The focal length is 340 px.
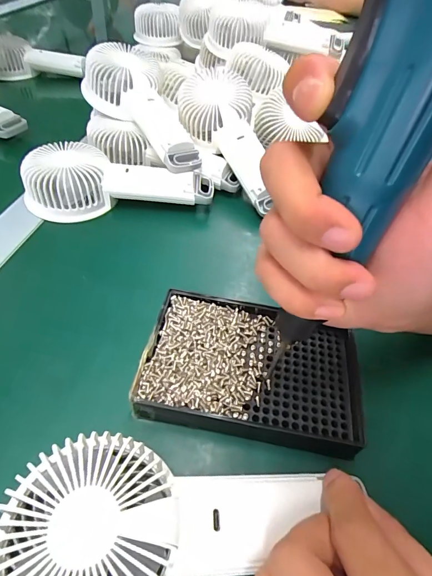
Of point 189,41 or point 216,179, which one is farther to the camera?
point 189,41

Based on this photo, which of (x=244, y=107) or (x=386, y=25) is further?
(x=244, y=107)

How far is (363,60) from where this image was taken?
0.11 meters

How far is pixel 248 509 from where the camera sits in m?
0.16

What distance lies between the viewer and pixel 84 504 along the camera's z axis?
14.8 centimetres

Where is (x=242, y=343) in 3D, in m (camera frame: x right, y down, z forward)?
(0.019, 0.039, 0.239)

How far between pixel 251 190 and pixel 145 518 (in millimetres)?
287

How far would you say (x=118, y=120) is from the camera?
1.207 ft

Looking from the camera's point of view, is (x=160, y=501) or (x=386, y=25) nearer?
(x=386, y=25)

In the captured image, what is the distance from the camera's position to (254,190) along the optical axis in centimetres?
34.2

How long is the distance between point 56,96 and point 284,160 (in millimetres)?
572

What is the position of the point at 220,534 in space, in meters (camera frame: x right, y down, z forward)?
(0.002, 0.112, 0.154)

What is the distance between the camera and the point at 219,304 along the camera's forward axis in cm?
25.5

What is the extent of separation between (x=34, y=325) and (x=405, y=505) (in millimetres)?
282

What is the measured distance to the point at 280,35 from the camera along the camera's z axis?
0.44 metres

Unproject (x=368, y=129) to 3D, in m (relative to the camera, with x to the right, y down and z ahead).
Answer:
(0.051, -0.053, 0.115)

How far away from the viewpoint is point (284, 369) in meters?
0.23

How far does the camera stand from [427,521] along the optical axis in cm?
18.7

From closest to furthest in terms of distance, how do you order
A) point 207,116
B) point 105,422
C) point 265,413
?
point 265,413, point 105,422, point 207,116

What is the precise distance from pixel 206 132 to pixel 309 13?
0.91 m

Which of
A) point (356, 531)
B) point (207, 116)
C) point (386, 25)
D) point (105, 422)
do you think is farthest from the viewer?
point (207, 116)

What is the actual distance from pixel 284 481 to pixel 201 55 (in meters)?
0.52
